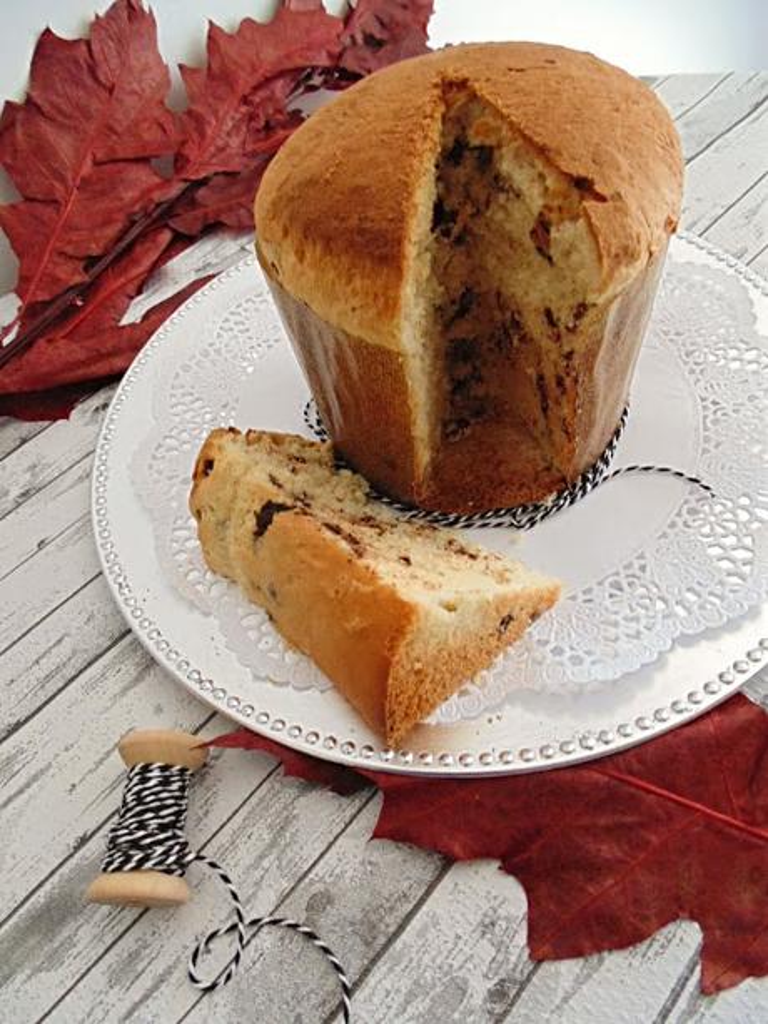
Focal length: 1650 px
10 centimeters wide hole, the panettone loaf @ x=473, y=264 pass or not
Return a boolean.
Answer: false
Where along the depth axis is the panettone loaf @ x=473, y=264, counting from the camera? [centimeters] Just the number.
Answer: 61
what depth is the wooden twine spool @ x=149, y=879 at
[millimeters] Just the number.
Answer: 526
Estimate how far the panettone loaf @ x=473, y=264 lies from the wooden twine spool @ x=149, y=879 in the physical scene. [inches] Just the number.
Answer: 10
